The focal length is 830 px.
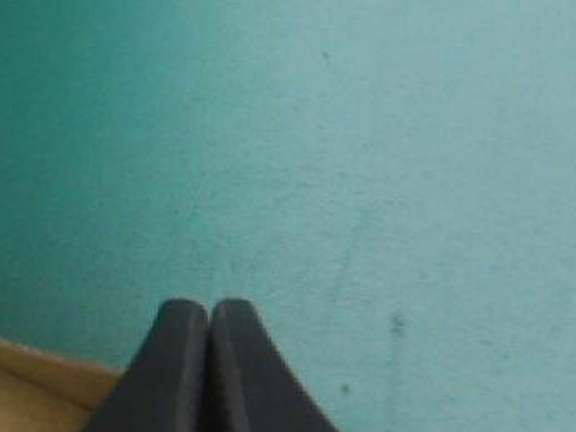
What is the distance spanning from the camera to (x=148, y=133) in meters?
0.438

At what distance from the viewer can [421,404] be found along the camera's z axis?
1.264ft

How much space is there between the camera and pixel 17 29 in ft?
1.525

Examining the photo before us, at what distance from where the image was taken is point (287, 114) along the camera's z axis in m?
0.436

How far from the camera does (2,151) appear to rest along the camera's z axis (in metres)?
0.440

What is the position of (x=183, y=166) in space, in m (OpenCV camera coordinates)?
(-0.055, -0.026, 0.430)

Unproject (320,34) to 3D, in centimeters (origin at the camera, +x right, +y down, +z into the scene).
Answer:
(1.8, -10.0, 45.1)

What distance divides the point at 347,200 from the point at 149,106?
119mm

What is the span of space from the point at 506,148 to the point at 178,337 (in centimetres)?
34.4

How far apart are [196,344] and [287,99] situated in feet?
1.131

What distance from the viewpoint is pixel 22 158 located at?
438 mm

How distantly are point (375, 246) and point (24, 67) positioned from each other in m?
0.221

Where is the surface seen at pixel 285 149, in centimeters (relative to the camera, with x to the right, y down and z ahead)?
(-0.1, -3.4, 43.0)

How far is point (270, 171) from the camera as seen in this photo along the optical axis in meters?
0.427

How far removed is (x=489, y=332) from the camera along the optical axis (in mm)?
394

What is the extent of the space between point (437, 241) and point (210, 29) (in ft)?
0.558

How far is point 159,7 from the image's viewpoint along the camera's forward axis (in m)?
0.463

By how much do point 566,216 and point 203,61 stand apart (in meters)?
0.200
